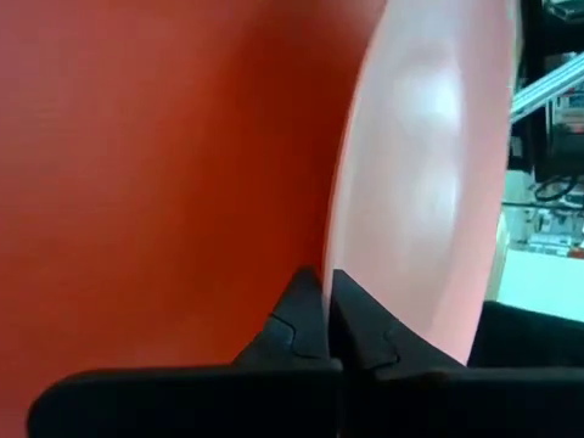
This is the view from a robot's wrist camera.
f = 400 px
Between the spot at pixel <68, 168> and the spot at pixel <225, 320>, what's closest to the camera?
The spot at pixel <68, 168>.
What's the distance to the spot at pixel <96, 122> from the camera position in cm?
8.4 centimeters.
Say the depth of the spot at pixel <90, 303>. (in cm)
8.4 centimeters.
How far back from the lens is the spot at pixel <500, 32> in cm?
19.1 centimeters.
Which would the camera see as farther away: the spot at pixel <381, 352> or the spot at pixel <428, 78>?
The spot at pixel <428, 78>.
